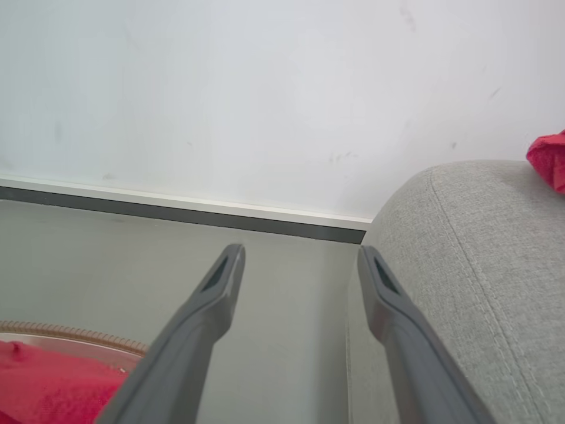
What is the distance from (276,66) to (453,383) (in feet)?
1.648

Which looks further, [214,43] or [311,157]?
[311,157]

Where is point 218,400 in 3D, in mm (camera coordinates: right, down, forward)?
(-93, 269, 394)

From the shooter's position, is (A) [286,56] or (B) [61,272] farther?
(B) [61,272]

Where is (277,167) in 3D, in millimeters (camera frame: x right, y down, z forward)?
(-10, -88, 584)

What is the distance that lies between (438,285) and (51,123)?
0.740 meters

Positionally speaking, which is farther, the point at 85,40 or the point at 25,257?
the point at 25,257

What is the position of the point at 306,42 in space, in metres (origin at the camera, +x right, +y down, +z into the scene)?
(0.037, -0.257, 0.450)

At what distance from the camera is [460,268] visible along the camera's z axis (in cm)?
17.9

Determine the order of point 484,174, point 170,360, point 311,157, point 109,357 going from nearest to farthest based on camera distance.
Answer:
point 170,360 < point 484,174 < point 109,357 < point 311,157

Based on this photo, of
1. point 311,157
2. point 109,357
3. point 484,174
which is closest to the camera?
point 484,174

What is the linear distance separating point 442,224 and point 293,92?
365 millimetres

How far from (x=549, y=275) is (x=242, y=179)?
53.4cm

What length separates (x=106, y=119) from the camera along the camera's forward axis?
0.581 m

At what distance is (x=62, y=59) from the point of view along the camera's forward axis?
525mm

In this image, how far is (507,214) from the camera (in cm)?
19.3

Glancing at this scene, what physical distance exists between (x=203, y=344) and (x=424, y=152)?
0.541 meters

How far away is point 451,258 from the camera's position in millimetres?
190

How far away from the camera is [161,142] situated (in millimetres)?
592

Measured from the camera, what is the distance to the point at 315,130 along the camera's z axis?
1.733ft

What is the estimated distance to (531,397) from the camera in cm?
11.1

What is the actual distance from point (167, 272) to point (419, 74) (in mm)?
568

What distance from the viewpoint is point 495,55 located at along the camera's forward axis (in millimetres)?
411
